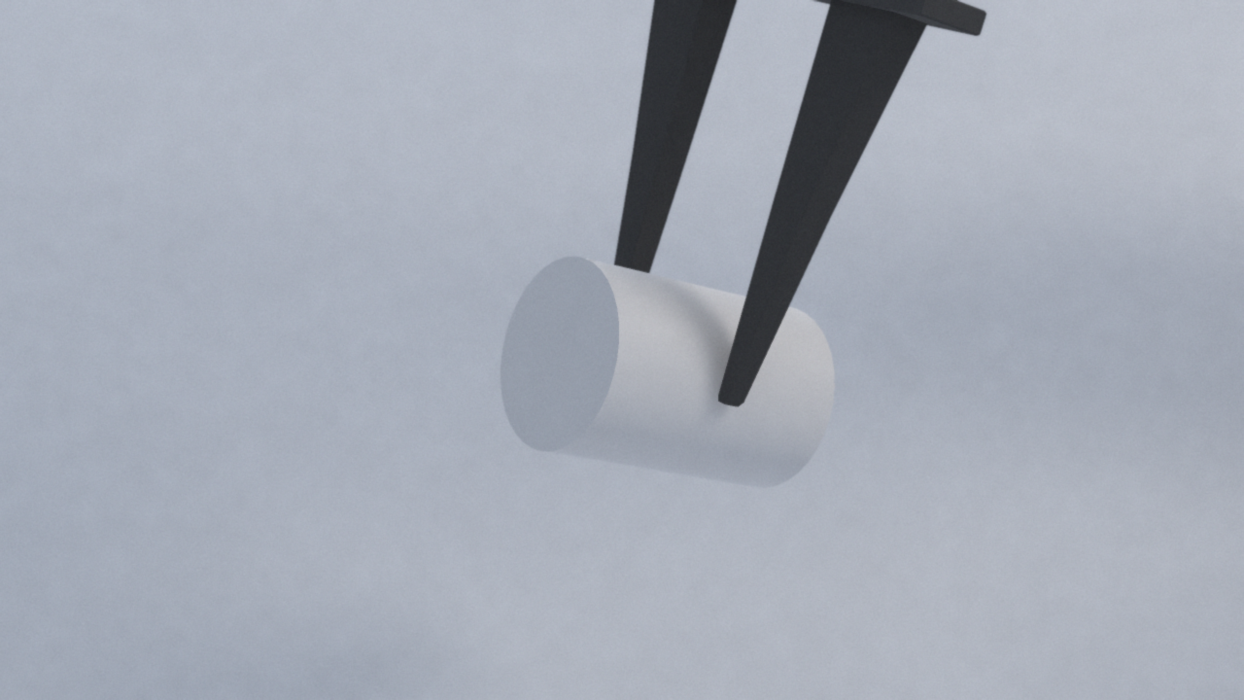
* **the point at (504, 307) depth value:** 0.758 meters
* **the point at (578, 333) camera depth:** 0.523 meters
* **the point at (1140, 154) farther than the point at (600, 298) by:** 0.320 meters
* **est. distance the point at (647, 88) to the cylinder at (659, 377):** 0.089 meters
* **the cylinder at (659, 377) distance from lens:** 0.518 meters
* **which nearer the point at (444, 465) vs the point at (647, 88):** the point at (647, 88)
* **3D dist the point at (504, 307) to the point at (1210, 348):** 0.238 meters
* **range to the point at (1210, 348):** 0.736 meters
